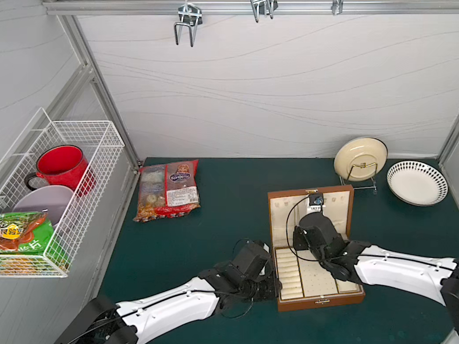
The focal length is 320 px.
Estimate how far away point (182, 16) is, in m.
0.798
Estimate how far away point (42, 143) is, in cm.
73.2
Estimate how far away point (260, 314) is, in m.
0.845
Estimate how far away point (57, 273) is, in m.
0.592
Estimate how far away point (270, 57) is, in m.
0.951
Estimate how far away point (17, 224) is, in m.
0.554
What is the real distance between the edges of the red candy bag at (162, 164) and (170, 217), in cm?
20.3
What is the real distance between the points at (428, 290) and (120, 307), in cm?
47.3
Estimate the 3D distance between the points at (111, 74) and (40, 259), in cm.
65.2
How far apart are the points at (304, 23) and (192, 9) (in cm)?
30.1
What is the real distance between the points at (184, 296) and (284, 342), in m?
0.399
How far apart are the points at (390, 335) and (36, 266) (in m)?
0.799
